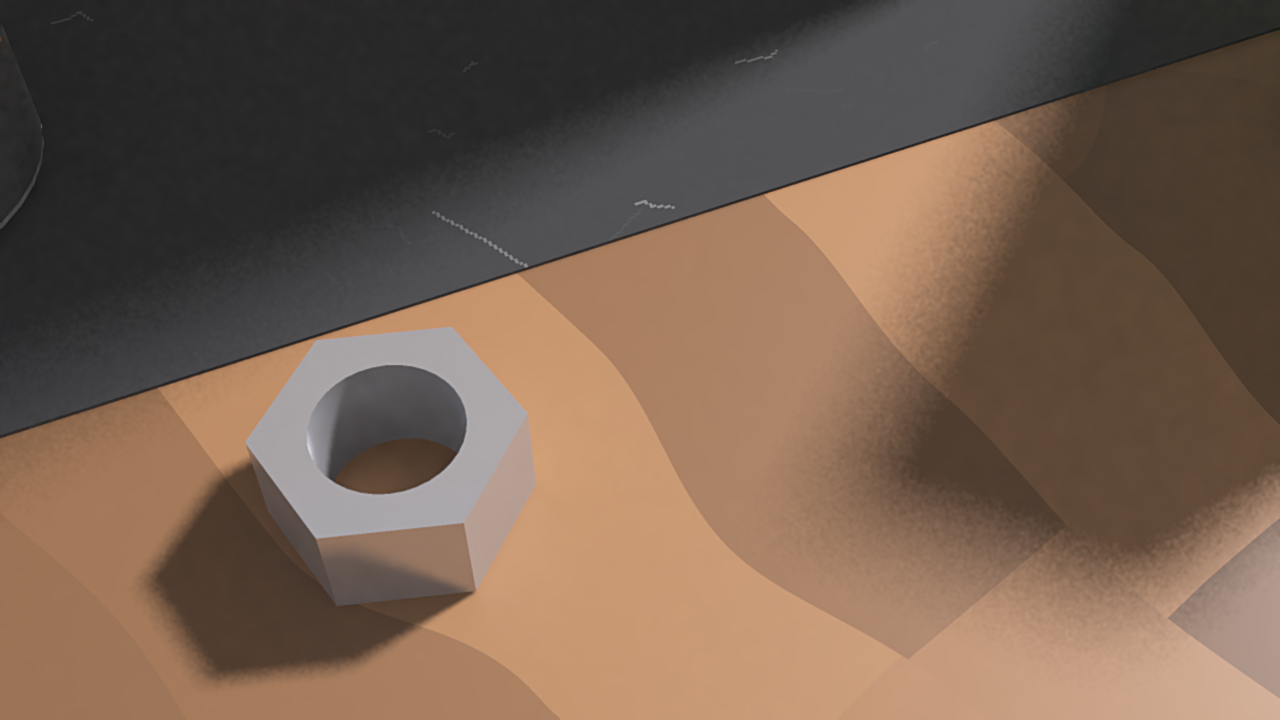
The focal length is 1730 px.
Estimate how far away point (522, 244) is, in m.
0.27
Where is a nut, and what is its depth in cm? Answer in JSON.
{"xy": [373, 410], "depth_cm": 23.9}
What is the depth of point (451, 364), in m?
0.23
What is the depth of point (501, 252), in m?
0.27
